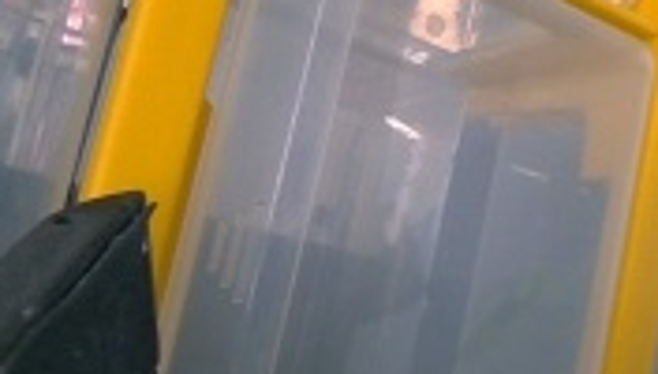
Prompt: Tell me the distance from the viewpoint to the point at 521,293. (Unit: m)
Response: 0.144 m, roughly.

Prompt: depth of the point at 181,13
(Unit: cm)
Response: That's 11.3 cm.

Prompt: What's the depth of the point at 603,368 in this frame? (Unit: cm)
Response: Close to 14.7 cm.

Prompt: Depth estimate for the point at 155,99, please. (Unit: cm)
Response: Around 11.1 cm.

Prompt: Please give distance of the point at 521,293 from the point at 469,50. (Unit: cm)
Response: Approximately 4.4 cm.

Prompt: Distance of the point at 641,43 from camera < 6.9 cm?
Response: no

